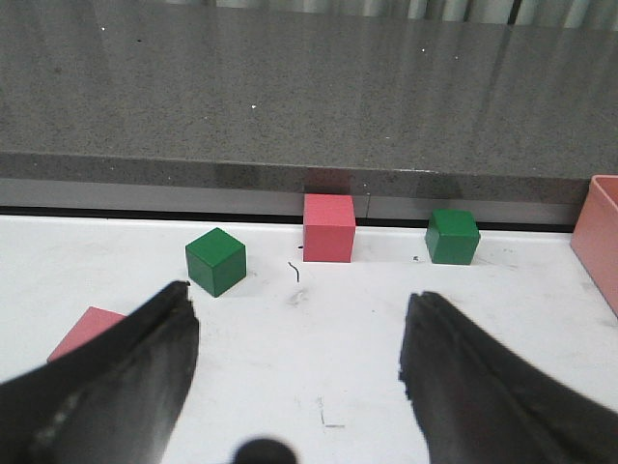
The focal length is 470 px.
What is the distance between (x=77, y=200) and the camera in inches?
24.36

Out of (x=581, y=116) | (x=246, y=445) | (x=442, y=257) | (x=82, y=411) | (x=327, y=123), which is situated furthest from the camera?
(x=581, y=116)

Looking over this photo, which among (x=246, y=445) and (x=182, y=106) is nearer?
(x=246, y=445)

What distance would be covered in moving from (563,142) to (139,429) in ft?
2.291

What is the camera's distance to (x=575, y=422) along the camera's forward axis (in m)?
0.066

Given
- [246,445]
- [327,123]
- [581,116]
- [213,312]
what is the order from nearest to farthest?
[246,445] < [213,312] < [327,123] < [581,116]

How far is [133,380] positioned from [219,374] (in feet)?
1.310

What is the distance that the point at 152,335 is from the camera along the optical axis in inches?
3.44

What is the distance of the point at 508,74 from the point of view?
839 mm

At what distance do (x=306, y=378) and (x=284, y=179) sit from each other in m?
0.242

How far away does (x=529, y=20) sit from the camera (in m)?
1.100

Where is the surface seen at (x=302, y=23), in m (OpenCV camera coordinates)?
(-0.015, -0.393, 1.001)

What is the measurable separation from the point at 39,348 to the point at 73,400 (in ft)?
1.557

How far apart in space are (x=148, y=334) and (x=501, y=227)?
63.5 cm

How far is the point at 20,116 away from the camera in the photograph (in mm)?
629

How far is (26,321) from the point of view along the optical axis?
49.0 centimetres

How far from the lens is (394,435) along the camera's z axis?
418 mm

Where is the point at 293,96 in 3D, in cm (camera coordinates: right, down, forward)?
(-2.5, -17.5, 72.5)

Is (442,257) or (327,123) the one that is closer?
(442,257)

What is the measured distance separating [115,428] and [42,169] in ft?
1.937

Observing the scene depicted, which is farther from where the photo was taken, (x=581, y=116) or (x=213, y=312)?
(x=581, y=116)

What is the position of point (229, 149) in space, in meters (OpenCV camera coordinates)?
(-0.101, -0.077, 0.596)

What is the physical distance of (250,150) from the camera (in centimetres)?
59.7
